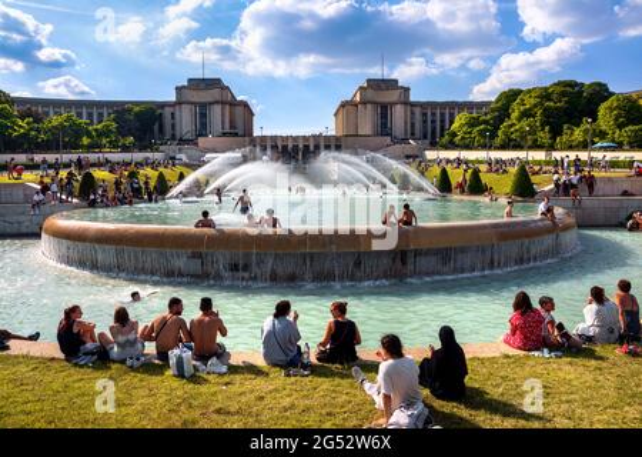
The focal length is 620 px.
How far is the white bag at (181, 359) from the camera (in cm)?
676.6
